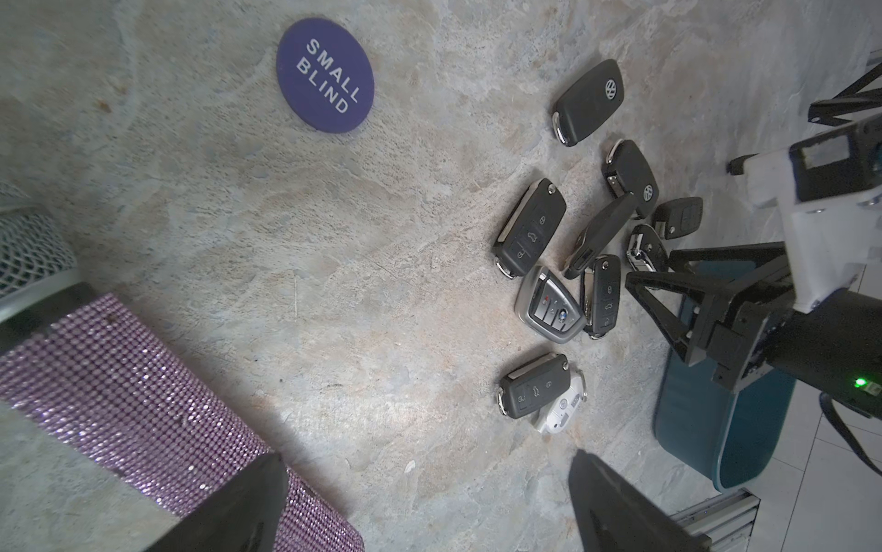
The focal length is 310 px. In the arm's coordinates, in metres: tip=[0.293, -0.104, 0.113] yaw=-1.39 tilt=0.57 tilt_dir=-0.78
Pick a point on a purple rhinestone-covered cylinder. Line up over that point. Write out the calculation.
Purple rhinestone-covered cylinder: at (120, 382)
Spot straight below the gripper: (350, 354)
Error right in the picture ≈ -0.088 m
Error up in the picture ≈ 0.018 m (measured in the arm's xy plane; from this camera angle, the point appears below the landing spot)
Picture right, in the arm's axes = (cos(yaw), sin(yaw)) = (cos(-1.39), sin(-1.39)) = (0.180, -0.984)
Picture up, in the arm's axes = (-sin(yaw), cos(yaw)) = (0.984, 0.180)
Move = error right × picture right + error up × picture up = -0.088 × (0.180, -0.984) + 0.018 × (0.984, 0.180) = (0.002, 0.090) m
Target = tip + move = (0.293, -0.104) + (0.002, 0.090) = (0.295, -0.014) m
Length of the move = √(0.002² + 0.090²) = 0.090 m
Lined up before moving (within 0.02 m)? 0.090 ≥ 0.02, so no
